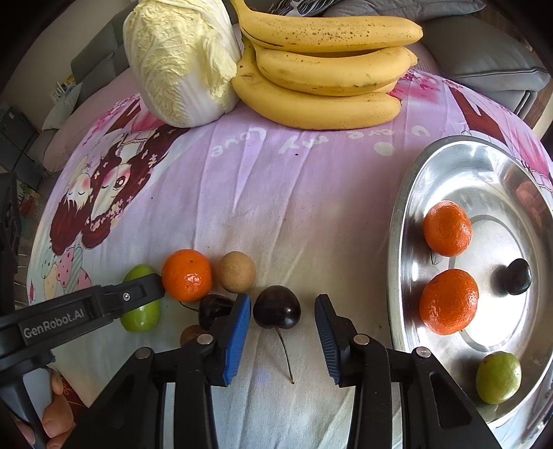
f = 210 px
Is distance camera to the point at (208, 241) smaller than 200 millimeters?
yes
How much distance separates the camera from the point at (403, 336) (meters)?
roughly 0.087 meters
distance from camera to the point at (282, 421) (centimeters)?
roughly 10.3 centimeters
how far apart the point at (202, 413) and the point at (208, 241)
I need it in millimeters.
roughly 129 millimeters
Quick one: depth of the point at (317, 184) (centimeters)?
roughly 15.5 centimeters
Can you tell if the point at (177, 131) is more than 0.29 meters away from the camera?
no
